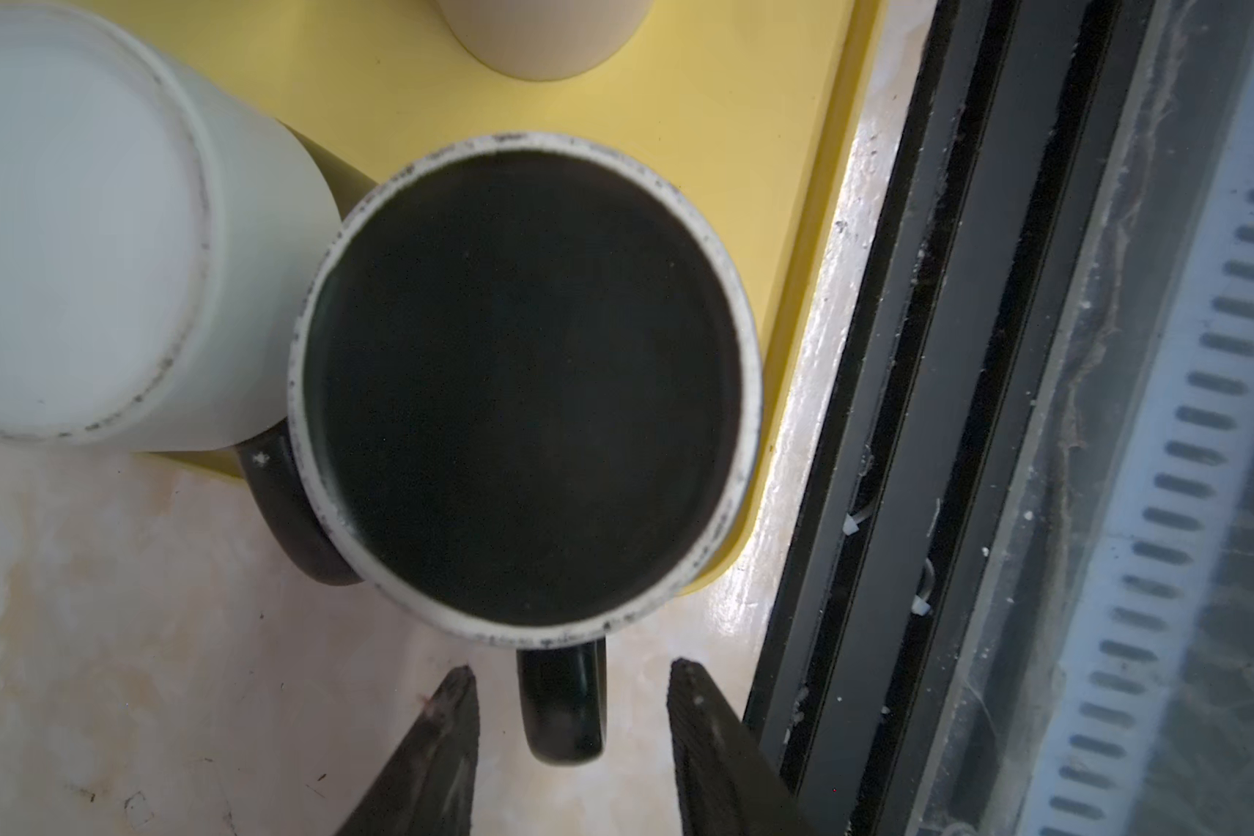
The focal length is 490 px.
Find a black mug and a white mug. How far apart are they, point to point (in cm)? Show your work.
Black mug: pixel (520, 382), depth ≈ 8.3 cm
White mug: pixel (26, 220), depth ≈ 8.1 cm
Difference in the image plane ≈ 8.6 cm
Depth difference = 8.3 - 8.1 = 0.2 cm
Straight-line distance = √(difference in the image plane² + depth difference²) = √(8.6² + 0.2²) = 8.6 cm
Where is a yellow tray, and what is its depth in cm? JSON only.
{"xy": [735, 114], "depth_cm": 16.7}
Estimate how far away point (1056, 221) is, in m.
0.164
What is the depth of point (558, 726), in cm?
10.5
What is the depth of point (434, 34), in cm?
17.3
